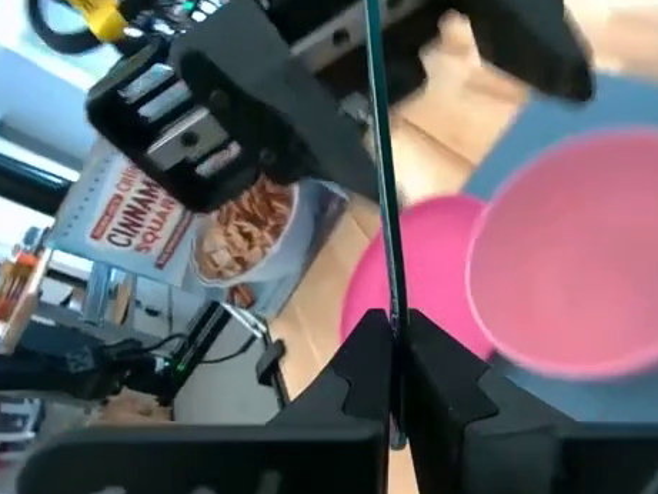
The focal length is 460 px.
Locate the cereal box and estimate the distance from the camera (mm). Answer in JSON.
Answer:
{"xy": [173, 236], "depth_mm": 533}

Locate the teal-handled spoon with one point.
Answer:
(378, 159)

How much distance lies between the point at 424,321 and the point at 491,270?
23.3cm

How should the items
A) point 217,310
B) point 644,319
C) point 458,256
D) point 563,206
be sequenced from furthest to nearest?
1. point 217,310
2. point 458,256
3. point 563,206
4. point 644,319

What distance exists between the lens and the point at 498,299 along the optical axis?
0.30 meters

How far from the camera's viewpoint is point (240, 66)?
0.435 ft

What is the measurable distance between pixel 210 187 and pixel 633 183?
255 mm

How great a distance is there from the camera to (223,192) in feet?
0.62

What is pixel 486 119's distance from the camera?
1.530ft

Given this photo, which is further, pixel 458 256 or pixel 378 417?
pixel 458 256

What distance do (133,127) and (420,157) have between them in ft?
1.33

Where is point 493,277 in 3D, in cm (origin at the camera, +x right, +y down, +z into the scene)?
(11.2, 2.1, 30.9)

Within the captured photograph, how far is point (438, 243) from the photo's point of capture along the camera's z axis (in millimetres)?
433

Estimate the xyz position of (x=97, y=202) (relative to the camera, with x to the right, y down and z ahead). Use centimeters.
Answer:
(-23.3, -4.6, 48.0)

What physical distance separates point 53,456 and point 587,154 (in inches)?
12.47

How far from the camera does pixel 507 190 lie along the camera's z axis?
0.31 m

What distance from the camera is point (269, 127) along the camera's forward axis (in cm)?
13.8

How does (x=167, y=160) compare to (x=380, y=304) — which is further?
(x=380, y=304)

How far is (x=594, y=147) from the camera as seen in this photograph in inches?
10.88
